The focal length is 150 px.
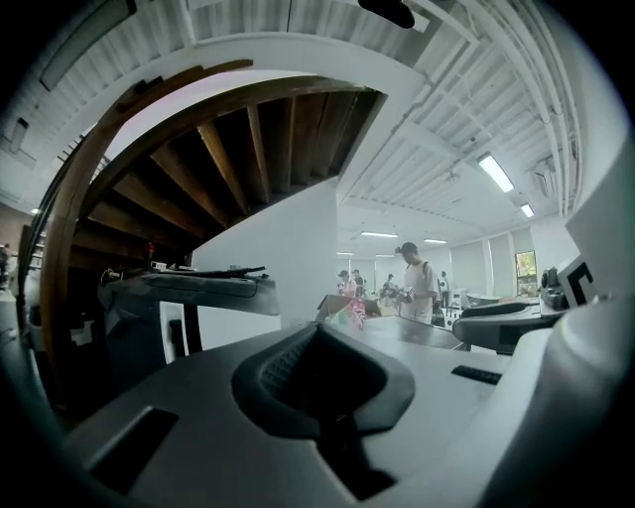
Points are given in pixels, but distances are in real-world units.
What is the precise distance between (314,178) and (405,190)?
6.220ft

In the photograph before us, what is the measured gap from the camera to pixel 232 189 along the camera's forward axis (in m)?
1.139

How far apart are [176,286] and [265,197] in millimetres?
1430

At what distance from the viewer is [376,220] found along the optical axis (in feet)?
12.825

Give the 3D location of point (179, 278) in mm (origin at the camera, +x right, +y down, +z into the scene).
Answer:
(-445, 90, 392)

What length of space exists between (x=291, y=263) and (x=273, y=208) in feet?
2.312

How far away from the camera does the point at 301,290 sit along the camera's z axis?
5.806 ft

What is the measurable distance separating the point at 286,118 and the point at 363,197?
2412 mm

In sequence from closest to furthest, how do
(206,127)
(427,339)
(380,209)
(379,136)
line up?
(427,339)
(206,127)
(379,136)
(380,209)

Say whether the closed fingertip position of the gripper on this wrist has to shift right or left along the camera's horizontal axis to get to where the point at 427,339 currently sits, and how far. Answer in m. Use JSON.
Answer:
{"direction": "right", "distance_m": 0.454}

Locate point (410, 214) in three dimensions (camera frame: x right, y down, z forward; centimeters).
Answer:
(246.6, -93.9, 345.4)

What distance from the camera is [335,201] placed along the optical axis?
2061mm

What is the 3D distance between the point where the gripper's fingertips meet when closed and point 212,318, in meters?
0.406

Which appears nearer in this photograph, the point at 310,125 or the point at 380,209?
the point at 310,125

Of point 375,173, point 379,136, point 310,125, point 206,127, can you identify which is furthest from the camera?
point 375,173

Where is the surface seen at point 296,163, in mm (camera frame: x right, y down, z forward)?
(-197, -940, 1469)

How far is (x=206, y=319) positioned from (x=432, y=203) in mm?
4240

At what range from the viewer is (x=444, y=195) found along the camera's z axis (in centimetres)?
257.1

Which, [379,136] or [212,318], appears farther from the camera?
[379,136]

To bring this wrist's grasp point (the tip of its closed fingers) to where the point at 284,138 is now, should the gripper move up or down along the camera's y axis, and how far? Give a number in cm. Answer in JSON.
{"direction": "up", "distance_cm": 92.7}

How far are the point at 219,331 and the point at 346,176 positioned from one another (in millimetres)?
2084

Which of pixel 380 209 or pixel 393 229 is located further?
pixel 393 229

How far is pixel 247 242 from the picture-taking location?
1673 mm

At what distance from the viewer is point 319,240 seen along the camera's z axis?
1918mm

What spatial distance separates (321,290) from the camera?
1.837m

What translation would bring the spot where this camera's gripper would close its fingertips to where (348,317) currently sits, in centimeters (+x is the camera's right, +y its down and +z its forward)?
(14.4, 24.5, 51.9)

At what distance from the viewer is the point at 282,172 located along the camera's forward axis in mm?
1409
